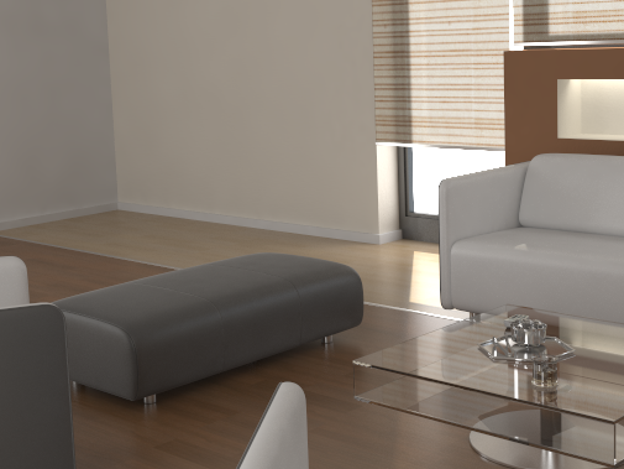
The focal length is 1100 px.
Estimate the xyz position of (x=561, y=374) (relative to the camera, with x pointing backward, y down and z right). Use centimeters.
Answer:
(-335, 42, 75)

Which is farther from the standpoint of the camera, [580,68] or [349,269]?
[580,68]

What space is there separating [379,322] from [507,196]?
0.89 metres

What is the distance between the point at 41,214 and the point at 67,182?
0.33m

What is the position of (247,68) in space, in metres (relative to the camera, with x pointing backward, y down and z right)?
(-7.56, -1.15, -0.45)

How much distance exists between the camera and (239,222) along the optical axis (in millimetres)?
7830

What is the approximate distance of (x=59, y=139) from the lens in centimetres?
832

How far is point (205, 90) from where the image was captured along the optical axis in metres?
7.88

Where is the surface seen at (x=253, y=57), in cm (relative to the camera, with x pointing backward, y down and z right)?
(-750, -122, -40)

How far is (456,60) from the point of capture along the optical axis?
6.36 m

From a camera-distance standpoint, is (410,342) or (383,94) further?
(383,94)

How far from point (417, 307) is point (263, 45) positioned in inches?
108

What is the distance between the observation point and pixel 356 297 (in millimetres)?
4797

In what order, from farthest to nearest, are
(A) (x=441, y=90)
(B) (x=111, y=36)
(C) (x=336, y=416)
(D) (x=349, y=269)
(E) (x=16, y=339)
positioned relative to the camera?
(B) (x=111, y=36)
(A) (x=441, y=90)
(D) (x=349, y=269)
(C) (x=336, y=416)
(E) (x=16, y=339)

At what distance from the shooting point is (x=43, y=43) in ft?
26.6

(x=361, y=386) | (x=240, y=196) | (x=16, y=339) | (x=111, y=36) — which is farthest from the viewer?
(x=111, y=36)

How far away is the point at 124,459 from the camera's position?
358 centimetres

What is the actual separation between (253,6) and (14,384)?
493 cm

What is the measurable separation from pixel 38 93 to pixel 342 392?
4816 mm

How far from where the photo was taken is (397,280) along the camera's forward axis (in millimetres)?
5977

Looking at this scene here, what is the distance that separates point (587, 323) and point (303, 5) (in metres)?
3.83

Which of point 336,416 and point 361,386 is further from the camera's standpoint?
point 336,416

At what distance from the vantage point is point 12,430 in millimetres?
2926
